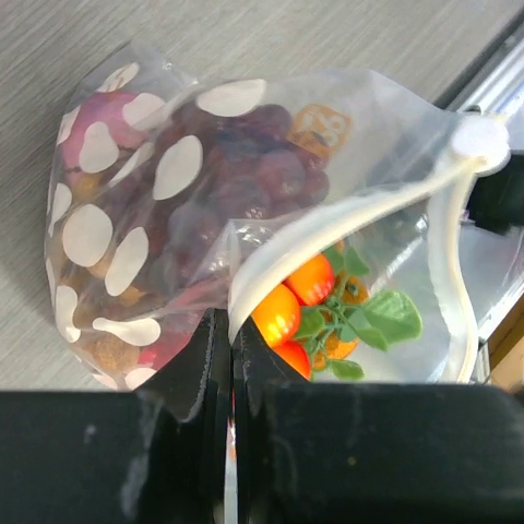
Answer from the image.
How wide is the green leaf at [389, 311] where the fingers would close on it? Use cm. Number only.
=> 2.0
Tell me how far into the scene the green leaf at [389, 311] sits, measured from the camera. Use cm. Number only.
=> 20.5
